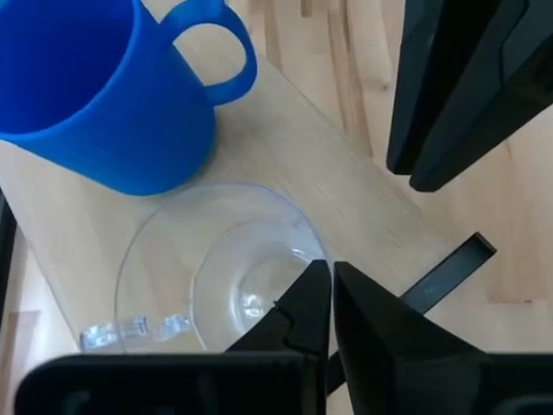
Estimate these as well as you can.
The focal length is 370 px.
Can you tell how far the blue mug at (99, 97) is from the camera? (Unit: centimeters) 16.3 cm.
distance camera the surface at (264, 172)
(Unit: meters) 0.256 m.
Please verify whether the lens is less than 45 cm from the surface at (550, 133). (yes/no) Yes.
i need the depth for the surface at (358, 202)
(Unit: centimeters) 23.0 cm.
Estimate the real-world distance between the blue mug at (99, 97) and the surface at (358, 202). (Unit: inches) 5.9 in.
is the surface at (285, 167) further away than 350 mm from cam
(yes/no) No.
